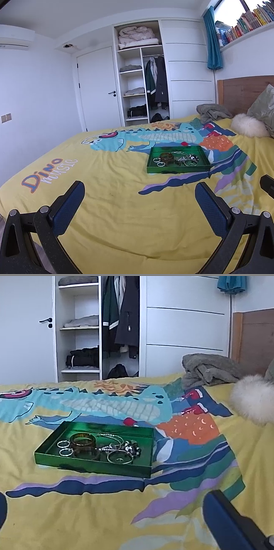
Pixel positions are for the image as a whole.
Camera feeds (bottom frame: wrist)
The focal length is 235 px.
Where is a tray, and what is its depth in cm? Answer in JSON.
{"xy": [86, 464], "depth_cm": 56.3}
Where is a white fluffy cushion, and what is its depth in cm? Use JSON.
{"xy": [263, 403], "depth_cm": 52.8}
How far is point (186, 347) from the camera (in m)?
1.705
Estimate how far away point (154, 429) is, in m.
0.712
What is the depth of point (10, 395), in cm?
121.6
